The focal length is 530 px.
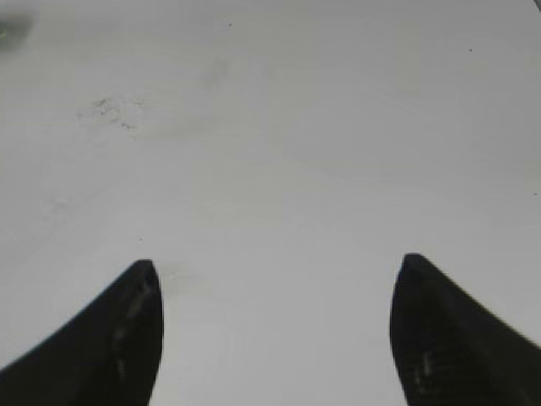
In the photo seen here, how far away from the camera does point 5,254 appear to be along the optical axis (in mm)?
394

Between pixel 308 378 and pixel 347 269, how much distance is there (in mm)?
81

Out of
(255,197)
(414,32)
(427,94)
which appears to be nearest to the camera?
(255,197)

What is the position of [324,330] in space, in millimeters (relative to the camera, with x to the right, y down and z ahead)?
(35, 84, 349)

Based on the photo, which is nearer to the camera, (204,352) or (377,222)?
(204,352)

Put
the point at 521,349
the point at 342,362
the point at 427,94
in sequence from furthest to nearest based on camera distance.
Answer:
the point at 427,94, the point at 342,362, the point at 521,349

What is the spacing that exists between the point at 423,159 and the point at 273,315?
0.18 m

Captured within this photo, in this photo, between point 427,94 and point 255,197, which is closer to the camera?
point 255,197

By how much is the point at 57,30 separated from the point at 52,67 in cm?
5.9

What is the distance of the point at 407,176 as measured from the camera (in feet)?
1.37

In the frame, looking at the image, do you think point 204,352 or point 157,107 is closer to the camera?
point 204,352

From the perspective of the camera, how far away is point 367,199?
1.339 ft

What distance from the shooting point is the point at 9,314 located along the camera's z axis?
367 millimetres

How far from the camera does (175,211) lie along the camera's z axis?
1.344ft

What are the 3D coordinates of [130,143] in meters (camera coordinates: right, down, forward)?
(-0.119, -0.051, 0.454)

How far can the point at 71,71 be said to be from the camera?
513 millimetres

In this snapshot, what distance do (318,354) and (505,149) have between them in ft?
0.76

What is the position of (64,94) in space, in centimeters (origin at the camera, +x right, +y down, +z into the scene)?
(-18.9, -10.0, 49.3)

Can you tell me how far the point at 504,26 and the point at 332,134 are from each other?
0.23 meters

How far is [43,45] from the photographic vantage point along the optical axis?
539 mm

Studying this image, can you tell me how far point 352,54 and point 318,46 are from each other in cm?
3.5

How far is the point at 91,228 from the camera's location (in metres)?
0.40

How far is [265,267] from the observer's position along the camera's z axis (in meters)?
0.38
